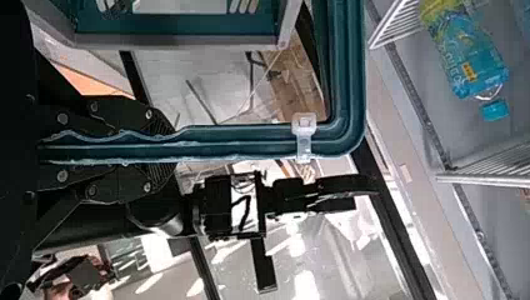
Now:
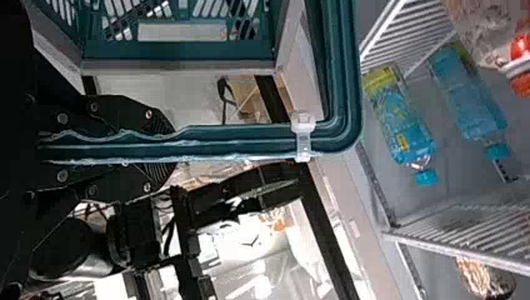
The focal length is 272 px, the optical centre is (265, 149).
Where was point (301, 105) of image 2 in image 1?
hidden
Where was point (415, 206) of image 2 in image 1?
[473, 148]
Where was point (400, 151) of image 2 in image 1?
[464, 83]
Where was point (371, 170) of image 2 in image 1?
[424, 111]
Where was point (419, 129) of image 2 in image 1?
[489, 55]
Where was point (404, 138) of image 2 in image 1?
[470, 66]
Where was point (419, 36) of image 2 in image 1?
out of view
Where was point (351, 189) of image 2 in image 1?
[402, 133]
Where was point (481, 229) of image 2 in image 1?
out of view
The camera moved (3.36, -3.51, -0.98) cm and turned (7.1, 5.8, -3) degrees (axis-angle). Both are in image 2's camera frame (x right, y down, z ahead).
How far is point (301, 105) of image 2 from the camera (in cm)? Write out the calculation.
Match in image 1: hidden, so can't triangulate
Depth ≈ 59.5 cm
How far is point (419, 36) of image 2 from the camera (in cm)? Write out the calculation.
Match in image 1: out of view, so can't triangulate
Depth ≈ 39.4 cm
